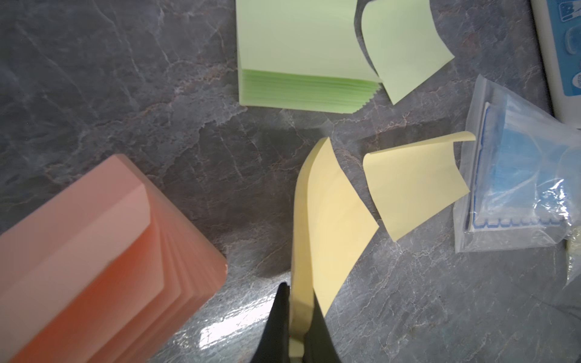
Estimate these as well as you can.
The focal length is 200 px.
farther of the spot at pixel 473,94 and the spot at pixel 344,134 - The spot at pixel 473,94.
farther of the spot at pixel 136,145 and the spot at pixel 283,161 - The spot at pixel 283,161.
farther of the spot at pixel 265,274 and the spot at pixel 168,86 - The spot at pixel 265,274.
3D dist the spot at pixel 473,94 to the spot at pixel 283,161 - 19.2 cm.
